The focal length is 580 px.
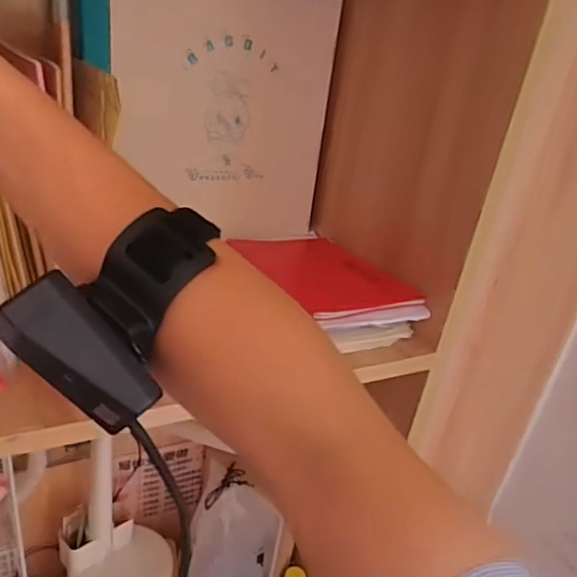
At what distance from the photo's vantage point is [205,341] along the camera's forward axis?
244mm

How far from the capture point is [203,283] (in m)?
0.244

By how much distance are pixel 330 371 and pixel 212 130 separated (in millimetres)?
400

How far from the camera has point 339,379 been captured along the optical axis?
0.262 metres

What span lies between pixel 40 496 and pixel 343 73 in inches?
25.23

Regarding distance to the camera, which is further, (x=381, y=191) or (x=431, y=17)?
(x=381, y=191)

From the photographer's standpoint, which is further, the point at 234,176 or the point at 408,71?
the point at 234,176

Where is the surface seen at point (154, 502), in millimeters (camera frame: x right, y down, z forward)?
(-206, 329, 846)

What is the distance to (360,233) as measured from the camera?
0.624m

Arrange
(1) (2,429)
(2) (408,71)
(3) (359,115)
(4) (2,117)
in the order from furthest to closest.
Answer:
(3) (359,115), (2) (408,71), (1) (2,429), (4) (2,117)

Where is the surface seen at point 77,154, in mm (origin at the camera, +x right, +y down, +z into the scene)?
(-93, -58, 253)

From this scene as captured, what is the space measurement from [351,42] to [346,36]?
0.033ft

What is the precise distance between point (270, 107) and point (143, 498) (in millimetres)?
585

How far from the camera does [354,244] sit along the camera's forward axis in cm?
63.8

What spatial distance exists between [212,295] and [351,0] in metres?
0.471

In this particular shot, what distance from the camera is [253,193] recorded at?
0.640 m

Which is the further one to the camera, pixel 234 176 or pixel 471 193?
pixel 234 176

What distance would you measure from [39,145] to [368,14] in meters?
0.435

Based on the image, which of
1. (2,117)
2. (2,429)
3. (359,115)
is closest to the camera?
(2,117)

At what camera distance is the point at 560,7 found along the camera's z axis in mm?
435

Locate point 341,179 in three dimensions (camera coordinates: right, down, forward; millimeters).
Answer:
(56, -116, 639)

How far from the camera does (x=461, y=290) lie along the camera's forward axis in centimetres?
51.9

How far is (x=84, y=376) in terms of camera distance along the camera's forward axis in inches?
8.92
